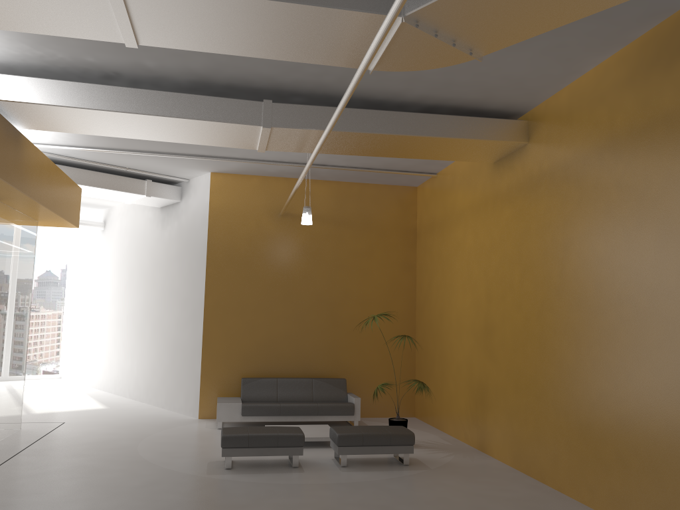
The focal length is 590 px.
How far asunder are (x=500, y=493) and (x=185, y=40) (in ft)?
18.0

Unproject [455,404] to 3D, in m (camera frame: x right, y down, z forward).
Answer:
(1.84, 2.37, 9.36)

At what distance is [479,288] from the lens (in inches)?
342

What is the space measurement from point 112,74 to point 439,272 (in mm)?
6153

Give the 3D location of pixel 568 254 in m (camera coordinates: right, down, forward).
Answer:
(2.51, -0.01, 6.48)

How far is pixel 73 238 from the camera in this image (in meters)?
16.8

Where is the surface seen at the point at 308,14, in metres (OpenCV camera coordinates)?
(-0.24, -1.83, 4.48)

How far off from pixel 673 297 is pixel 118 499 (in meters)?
5.45

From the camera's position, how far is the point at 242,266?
10.9 m

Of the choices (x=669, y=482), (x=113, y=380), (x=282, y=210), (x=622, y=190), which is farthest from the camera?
(x=113, y=380)

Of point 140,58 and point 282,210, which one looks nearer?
point 140,58

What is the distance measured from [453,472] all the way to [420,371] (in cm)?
397

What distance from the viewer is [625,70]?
5677 millimetres

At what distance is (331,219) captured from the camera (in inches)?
447

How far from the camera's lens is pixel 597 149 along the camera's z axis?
6.05m

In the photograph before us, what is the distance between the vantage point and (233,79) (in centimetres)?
670

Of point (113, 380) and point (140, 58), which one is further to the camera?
point (113, 380)

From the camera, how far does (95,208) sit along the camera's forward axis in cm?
1508

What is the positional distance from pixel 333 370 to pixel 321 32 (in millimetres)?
7448

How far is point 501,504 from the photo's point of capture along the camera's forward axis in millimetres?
5939

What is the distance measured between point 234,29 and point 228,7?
13.1 inches

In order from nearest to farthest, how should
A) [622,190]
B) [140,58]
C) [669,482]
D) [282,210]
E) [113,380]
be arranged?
1. [669,482]
2. [622,190]
3. [140,58]
4. [282,210]
5. [113,380]

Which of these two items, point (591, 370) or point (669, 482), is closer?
point (669, 482)
